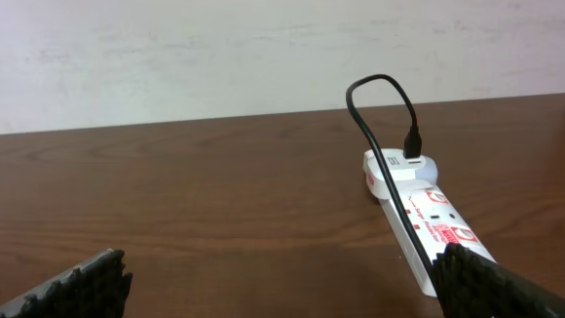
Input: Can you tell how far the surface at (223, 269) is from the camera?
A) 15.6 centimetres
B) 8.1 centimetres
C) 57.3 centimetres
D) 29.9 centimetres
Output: D)
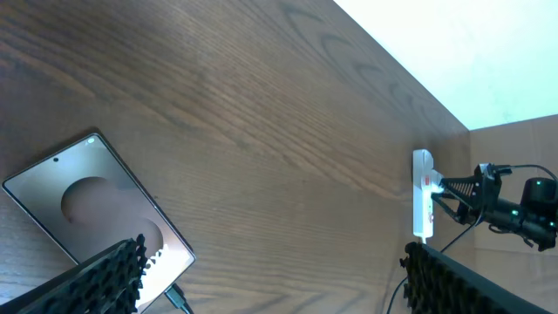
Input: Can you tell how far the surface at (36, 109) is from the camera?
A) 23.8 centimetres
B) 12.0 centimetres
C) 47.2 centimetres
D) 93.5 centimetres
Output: A)
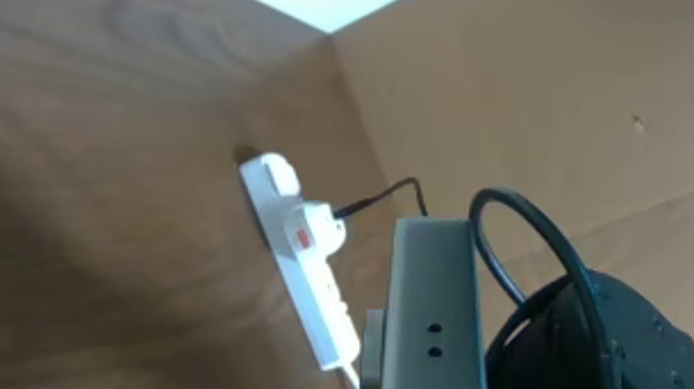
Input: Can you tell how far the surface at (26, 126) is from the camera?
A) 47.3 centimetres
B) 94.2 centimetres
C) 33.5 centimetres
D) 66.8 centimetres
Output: A)
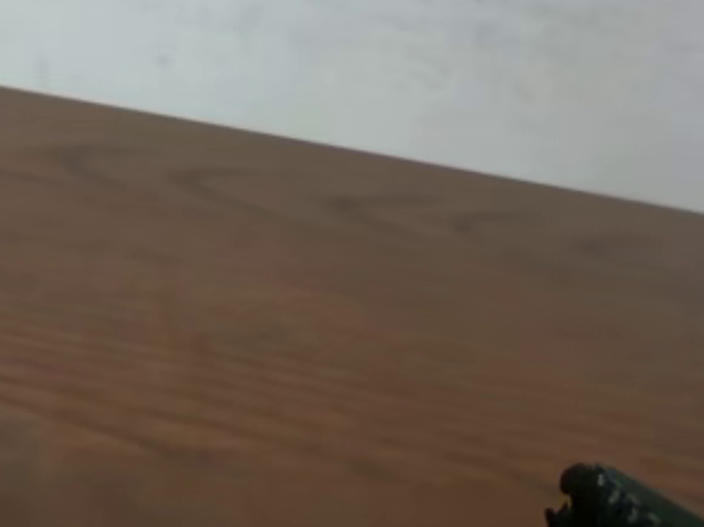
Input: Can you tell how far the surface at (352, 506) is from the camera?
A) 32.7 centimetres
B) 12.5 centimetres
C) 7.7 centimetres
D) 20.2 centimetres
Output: A)
